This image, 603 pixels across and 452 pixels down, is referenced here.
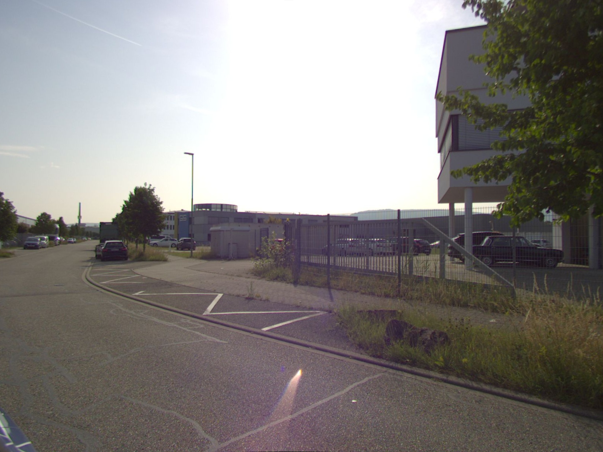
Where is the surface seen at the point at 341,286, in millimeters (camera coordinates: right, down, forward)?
(1119, 1662, 10611)

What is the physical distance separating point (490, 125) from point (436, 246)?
447cm

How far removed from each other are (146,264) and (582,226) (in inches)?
1011

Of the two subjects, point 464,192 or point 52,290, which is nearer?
point 52,290

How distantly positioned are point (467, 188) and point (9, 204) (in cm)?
3844

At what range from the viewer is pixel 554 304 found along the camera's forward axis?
800 centimetres

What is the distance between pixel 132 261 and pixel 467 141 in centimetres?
2273

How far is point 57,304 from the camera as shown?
8.89 meters

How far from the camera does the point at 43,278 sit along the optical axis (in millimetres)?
15318

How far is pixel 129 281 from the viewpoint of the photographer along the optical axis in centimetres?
1385

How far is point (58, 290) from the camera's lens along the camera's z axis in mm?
11487

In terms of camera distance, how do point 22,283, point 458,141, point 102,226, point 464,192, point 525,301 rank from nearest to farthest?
point 525,301 → point 22,283 → point 458,141 → point 464,192 → point 102,226

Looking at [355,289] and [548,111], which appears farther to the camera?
[355,289]

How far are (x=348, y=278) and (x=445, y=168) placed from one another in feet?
32.4

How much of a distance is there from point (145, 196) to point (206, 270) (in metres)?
12.6

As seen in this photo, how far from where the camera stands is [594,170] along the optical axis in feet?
12.9

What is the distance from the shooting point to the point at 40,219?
6085 cm

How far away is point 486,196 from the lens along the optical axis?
1878 cm

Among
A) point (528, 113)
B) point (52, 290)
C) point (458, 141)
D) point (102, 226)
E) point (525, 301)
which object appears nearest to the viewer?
point (528, 113)

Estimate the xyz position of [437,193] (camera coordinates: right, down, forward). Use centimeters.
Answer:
(830, -193, 2317)

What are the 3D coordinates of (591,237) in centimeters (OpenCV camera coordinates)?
(1291, 50, 1713)

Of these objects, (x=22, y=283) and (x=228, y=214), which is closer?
(x=22, y=283)

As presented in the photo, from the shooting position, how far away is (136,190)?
113 ft
